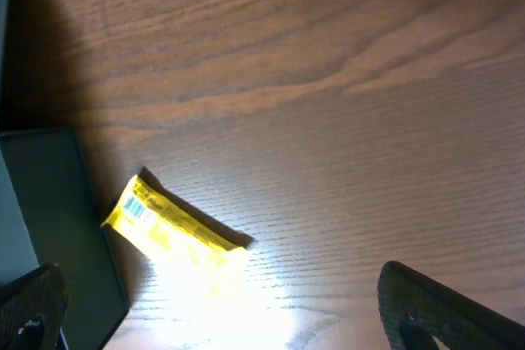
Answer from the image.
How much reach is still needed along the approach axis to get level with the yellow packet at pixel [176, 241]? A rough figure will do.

Roughly 14 cm ahead of the tips.

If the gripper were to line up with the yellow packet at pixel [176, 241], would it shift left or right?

The yellow packet at pixel [176, 241]? left.

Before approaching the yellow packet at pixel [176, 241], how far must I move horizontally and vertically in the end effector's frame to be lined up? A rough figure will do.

Go 3 cm to the left and 9 cm down.

